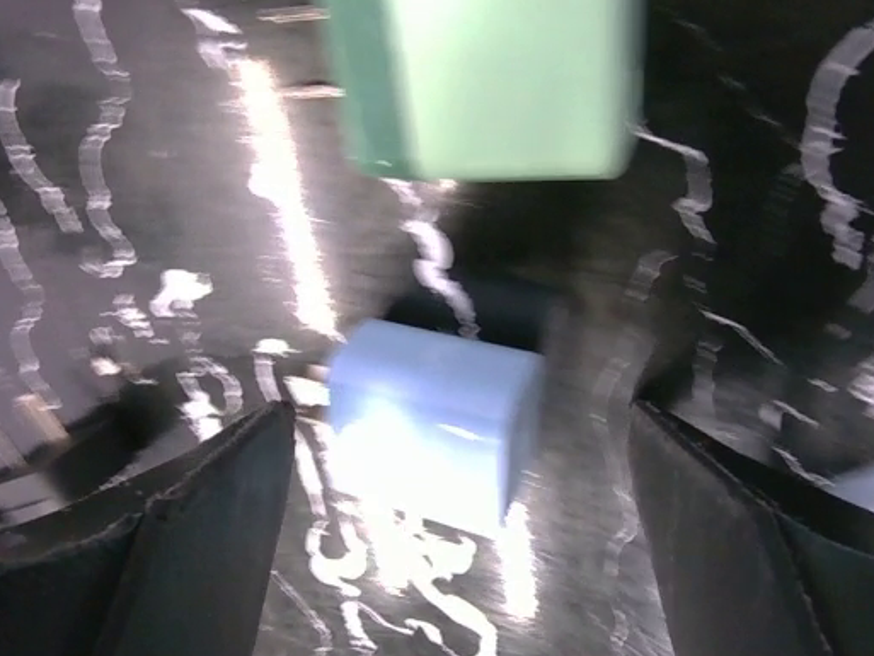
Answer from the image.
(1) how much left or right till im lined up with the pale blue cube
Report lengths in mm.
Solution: left by 4 mm
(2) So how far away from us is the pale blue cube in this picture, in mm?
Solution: 132 mm
